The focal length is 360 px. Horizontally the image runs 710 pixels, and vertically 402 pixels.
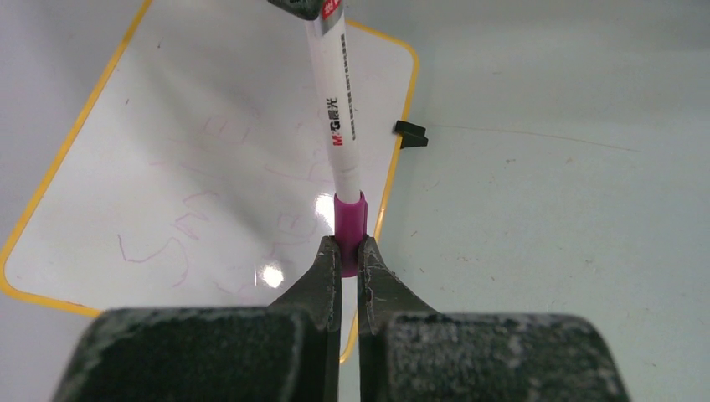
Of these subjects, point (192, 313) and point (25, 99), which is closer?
point (192, 313)

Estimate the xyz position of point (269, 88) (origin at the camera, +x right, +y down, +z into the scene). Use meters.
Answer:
(-0.087, -0.111, 0.354)

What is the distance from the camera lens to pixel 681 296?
229 millimetres

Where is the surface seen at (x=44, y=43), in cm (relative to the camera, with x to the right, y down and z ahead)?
(-41.2, -20.7, 47.1)

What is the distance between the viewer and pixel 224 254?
1.002 ft

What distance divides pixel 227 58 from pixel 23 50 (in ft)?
1.062

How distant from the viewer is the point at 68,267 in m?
0.274

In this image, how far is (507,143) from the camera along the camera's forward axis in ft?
1.096

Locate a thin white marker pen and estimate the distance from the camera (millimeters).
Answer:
(338,109), 102 millimeters

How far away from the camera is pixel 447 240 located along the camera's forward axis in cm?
32.9

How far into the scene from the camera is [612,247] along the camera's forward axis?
25.9 cm

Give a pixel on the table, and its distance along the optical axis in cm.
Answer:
[543, 234], 28.7 cm

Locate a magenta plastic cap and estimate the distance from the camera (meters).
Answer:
(350, 219), 0.129 meters

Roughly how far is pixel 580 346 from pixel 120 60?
40.1 centimetres

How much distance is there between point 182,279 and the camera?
29.2 cm

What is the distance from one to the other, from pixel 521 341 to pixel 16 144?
0.652 m

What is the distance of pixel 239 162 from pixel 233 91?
72 millimetres

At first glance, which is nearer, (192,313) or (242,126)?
(192,313)

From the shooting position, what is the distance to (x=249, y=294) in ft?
0.992

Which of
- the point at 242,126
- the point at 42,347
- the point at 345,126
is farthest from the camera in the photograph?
the point at 42,347
